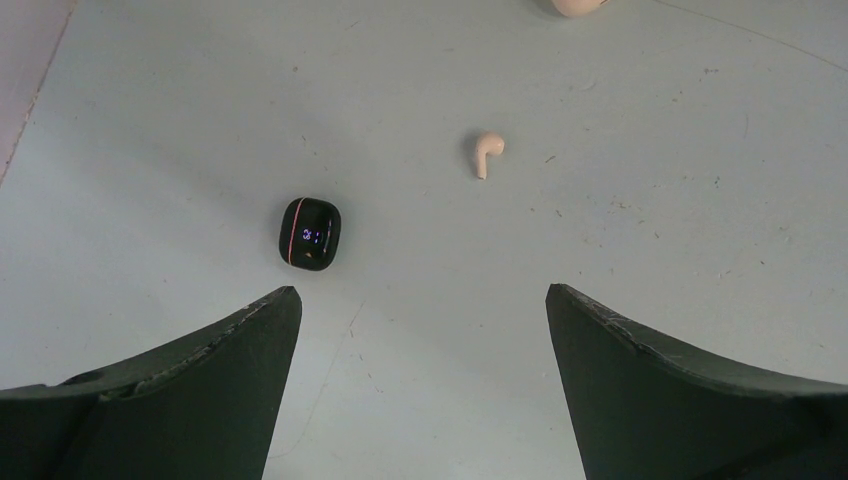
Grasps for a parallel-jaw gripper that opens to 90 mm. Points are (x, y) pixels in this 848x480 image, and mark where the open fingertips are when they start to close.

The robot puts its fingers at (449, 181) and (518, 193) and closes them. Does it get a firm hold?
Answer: No

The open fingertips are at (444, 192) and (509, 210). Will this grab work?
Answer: No

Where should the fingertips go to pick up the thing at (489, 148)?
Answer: [[449, 133], [528, 175]]

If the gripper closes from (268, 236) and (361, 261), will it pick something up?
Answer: Yes

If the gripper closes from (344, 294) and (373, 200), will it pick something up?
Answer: No

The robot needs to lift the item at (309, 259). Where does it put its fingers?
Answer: [[306, 281], [331, 188]]

